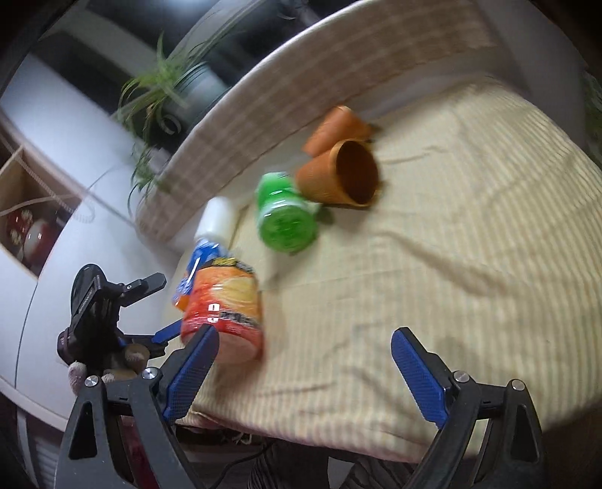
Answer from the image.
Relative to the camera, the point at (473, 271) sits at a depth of 13.4 cm.
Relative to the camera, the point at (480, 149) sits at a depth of 16.6 cm.
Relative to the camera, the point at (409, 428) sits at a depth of 11.0 cm.
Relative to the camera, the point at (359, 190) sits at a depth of 25.1 cm.
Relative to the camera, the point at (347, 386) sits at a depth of 15.8 cm.
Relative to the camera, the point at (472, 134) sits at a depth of 17.8 cm.
